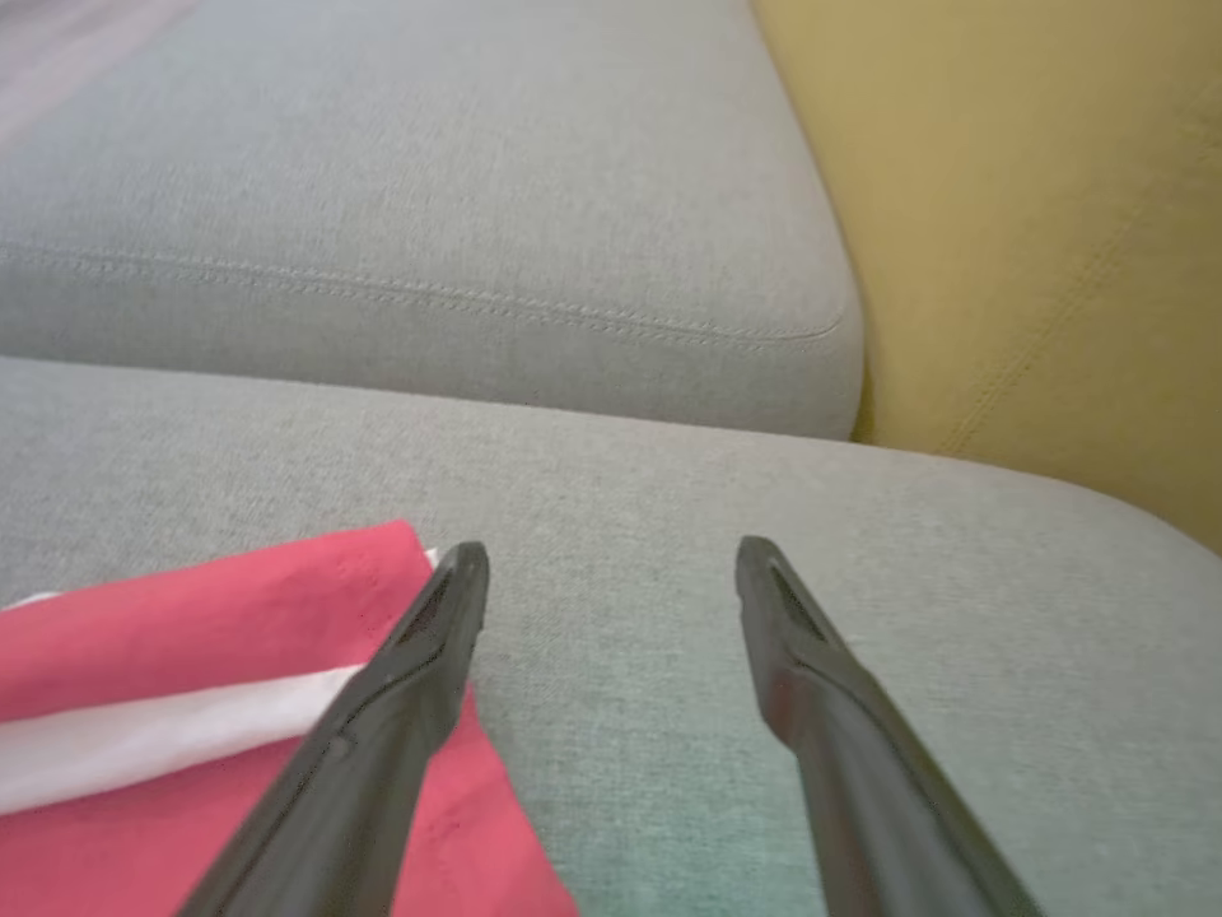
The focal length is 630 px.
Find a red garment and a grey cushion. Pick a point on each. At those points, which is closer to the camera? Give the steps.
Red garment: at (276, 613), depth ≈ 12.4 cm
Grey cushion: at (469, 199), depth ≈ 35.1 cm
Compare the depths: 12.4 < 35.1
Answer: red garment
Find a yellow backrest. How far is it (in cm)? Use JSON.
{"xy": [1119, 167], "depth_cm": 26.1}
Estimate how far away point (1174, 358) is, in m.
0.294
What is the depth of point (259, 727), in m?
0.123
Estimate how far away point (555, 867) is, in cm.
13.6
